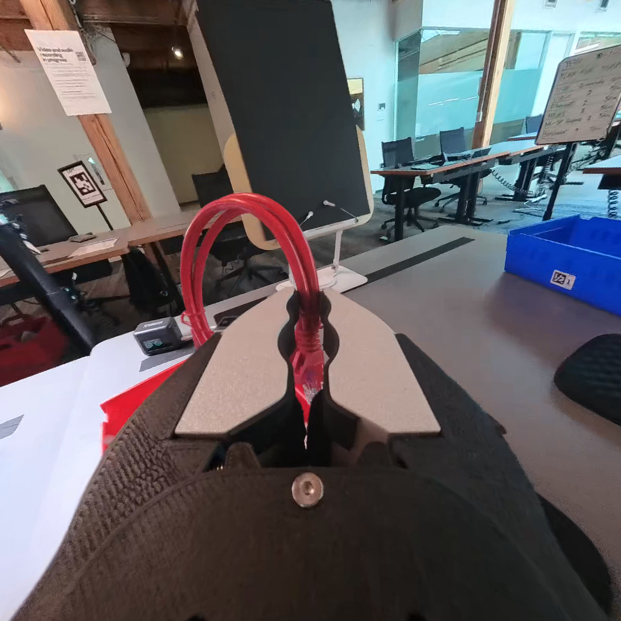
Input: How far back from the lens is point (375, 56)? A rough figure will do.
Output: 4.6 metres.
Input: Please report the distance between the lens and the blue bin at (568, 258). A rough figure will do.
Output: 0.5 metres.
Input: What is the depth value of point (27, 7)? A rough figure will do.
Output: 1.6 metres.
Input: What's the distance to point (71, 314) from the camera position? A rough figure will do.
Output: 0.6 metres.
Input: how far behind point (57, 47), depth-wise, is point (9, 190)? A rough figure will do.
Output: 2.9 metres.
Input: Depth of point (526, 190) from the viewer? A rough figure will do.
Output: 3.6 metres.
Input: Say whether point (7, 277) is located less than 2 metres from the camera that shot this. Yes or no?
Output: Yes.
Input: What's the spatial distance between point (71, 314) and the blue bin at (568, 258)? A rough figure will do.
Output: 1.0 metres.
